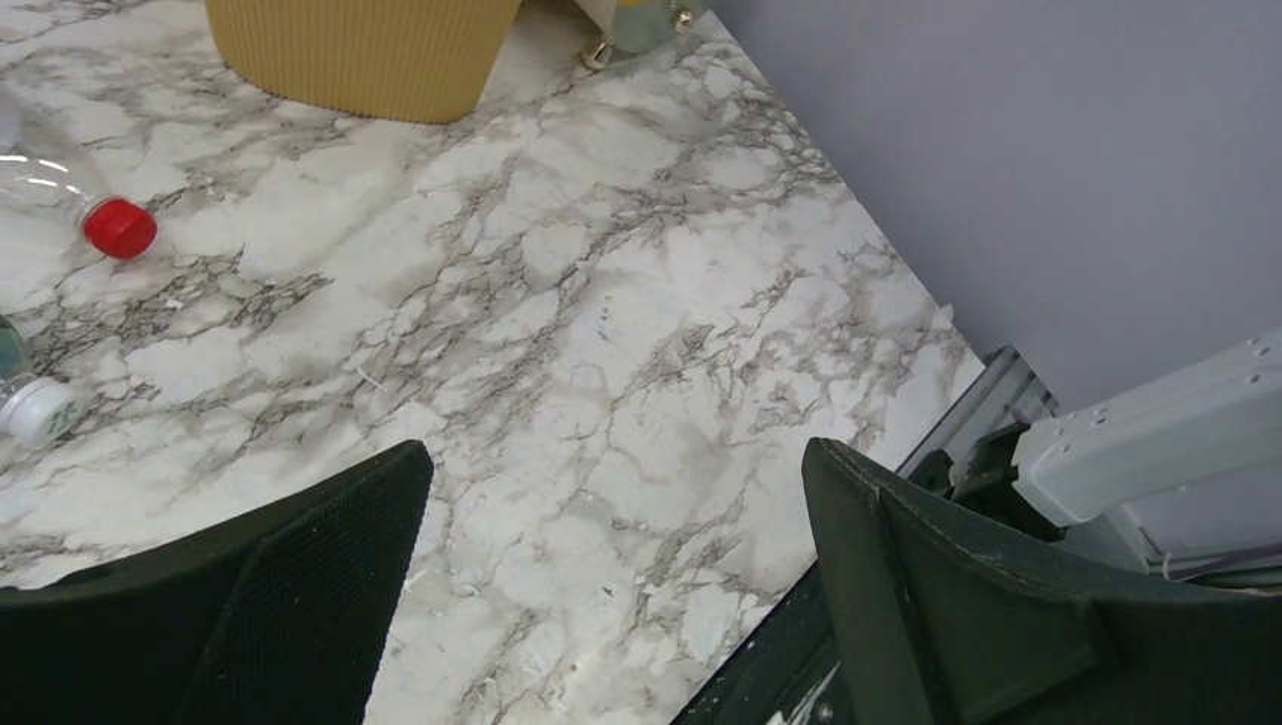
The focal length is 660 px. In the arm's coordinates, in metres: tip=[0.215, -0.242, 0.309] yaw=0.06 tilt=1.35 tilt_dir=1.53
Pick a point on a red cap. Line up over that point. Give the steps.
Red cap: at (118, 230)
Spot straight below the gripper: (424, 597)
Error right in the image ≈ -0.195 m
Error up in the image ≈ 0.181 m
Image right, in the arm's axes = (cos(yaw), sin(yaw)) = (cos(0.06), sin(0.06)) = (0.998, 0.060)
Image up, in the arm's axes = (-sin(yaw), cos(yaw)) = (-0.060, 0.998)
Move = error right * image right + error up * image up = -0.195 * (0.998, 0.060) + 0.181 * (-0.060, 0.998) = (-0.205, 0.169) m
New position = tip + move = (0.215, -0.242) + (-0.205, 0.169) = (0.010, -0.073) m
Distance to move = sqrt((-0.205)^2 + 0.169^2) = 0.266 m
Lined up before moving (within 0.02 m)? 0.266 >= 0.02, so no
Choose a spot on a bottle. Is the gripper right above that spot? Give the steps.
Bottle: at (55, 188)
Spot straight below the gripper: (424, 597)
Error right in the image ≈ -0.245 m
Error up in the image ≈ 0.222 m
Image right, in the arm's axes = (cos(yaw), sin(yaw)) = (cos(0.06), sin(0.06)) = (0.998, 0.060)
Image up, in the arm's axes = (-sin(yaw), cos(yaw)) = (-0.060, 0.998)
Move = error right * image right + error up * image up = -0.245 * (0.998, 0.060) + 0.222 * (-0.060, 0.998) = (-0.258, 0.207) m
New position = tip + move = (0.215, -0.242) + (-0.258, 0.207) = (-0.043, -0.035) m
Distance to move = sqrt((-0.258)^2 + 0.207^2) = 0.331 m
Lined up (within 0.02 m)? 0.331 >= 0.02, so no
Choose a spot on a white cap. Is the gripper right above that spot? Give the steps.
White cap: at (41, 411)
Spot straight below the gripper: (424, 597)
Error right in the image ≈ -0.195 m
Error up in the image ≈ 0.072 m
Image right, in the arm's axes = (cos(yaw), sin(yaw)) = (cos(0.06), sin(0.06)) = (0.998, 0.060)
Image up, in the arm's axes = (-sin(yaw), cos(yaw)) = (-0.060, 0.998)
Move = error right * image right + error up * image up = -0.195 * (0.998, 0.060) + 0.072 * (-0.060, 0.998) = (-0.199, 0.060) m
New position = tip + move = (0.215, -0.242) + (-0.199, 0.060) = (0.016, -0.182) m
Distance to move = sqrt((-0.199)^2 + 0.060^2) = 0.208 m
Lined up (within 0.02 m)? 0.208 >= 0.02, so no
